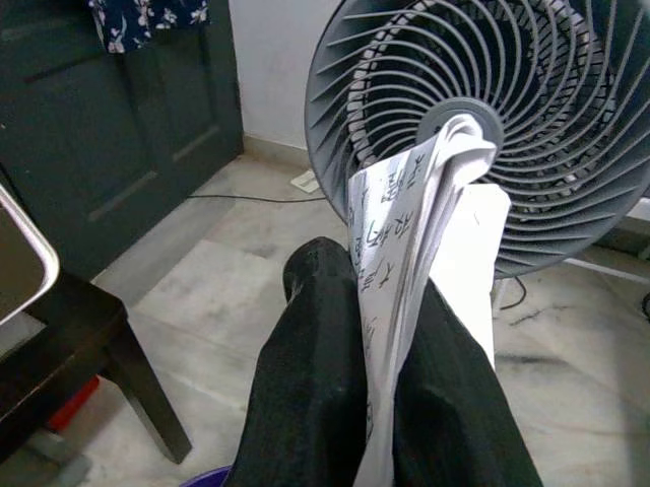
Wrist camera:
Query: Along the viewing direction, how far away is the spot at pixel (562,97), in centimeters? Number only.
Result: 27.5
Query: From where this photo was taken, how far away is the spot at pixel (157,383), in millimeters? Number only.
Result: 636
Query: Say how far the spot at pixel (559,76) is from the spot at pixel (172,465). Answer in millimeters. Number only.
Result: 854
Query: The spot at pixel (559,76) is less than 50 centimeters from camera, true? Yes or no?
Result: Yes
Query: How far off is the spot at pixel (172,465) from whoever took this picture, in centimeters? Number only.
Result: 77.2
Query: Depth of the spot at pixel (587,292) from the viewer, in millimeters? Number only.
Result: 1039
